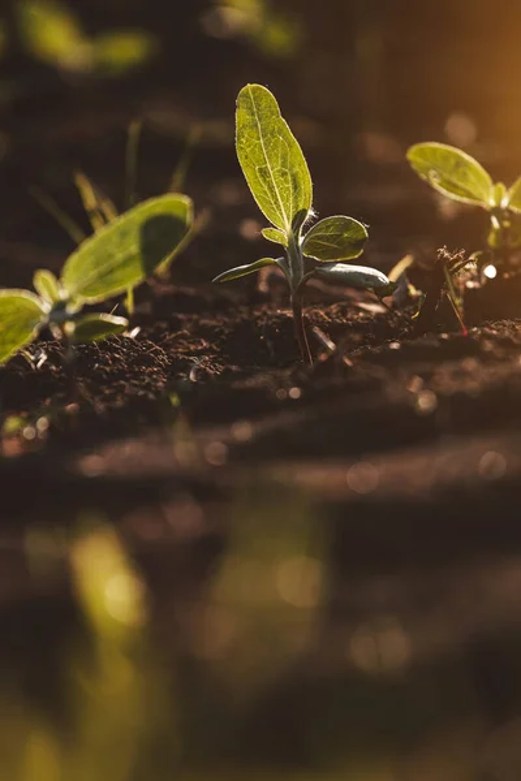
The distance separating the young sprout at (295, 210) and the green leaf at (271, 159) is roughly seventeen millimetres.
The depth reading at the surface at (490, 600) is two hundred ninety-five millimetres.
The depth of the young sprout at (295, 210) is four hundred twenty-five millimetres.
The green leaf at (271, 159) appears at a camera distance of four hundred twenty-three millimetres.
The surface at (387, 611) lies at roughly two hundred ninety-four millimetres from the camera.
